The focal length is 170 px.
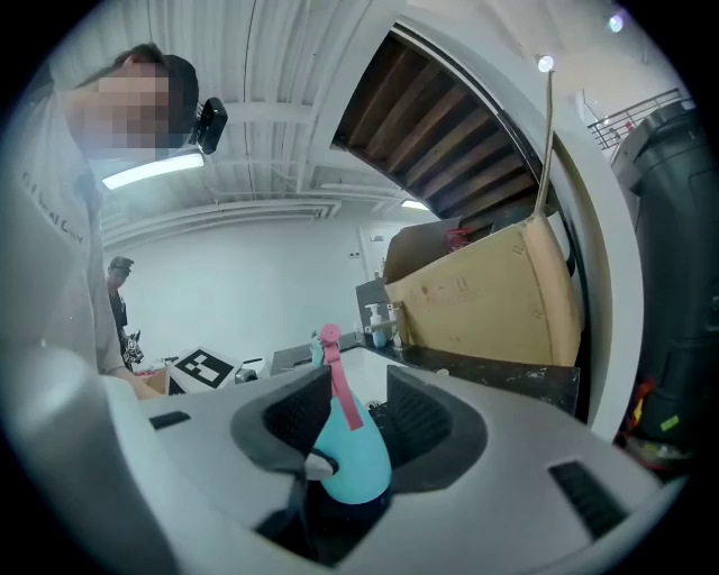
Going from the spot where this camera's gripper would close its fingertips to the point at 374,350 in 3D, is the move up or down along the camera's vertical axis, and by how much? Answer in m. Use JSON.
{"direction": "down", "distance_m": 0.200}

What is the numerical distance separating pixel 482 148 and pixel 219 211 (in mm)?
3084

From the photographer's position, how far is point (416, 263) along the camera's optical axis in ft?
2.285

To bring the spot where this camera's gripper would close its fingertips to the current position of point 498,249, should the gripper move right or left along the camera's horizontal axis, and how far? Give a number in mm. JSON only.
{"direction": "right", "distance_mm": 262}

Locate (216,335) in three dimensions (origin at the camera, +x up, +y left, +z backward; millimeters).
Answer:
(-672, 1934, -1845)

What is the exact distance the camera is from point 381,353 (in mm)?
589

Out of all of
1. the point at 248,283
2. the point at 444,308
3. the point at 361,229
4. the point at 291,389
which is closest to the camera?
the point at 291,389

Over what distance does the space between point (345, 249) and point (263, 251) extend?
1288mm

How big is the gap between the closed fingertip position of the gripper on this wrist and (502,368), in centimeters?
37.1

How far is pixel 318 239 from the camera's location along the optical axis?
262.5 cm

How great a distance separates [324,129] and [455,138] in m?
1.202

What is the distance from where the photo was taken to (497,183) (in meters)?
1.312

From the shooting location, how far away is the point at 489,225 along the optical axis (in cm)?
175.8

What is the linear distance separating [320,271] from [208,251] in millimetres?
1710

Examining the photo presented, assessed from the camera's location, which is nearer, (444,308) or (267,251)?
(444,308)

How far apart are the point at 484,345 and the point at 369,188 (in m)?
2.511

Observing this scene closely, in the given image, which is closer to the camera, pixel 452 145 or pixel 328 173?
pixel 452 145

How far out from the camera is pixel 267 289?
2216 mm

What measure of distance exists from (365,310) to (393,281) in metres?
0.675

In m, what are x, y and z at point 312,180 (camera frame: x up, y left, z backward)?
(1.439, 0.630, -2.049)

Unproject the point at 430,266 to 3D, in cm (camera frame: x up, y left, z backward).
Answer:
(4.9, -18.5, -41.8)

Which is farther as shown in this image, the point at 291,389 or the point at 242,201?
the point at 242,201

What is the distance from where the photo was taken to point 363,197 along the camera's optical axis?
2472mm

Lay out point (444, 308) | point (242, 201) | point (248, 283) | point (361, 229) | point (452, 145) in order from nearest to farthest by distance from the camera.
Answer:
point (444, 308)
point (452, 145)
point (242, 201)
point (248, 283)
point (361, 229)

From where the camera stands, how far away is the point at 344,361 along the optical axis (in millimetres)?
672

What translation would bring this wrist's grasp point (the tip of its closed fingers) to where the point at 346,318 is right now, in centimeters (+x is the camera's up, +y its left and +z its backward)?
(-46.4, 19.2, -253.3)

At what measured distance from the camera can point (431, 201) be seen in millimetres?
1935
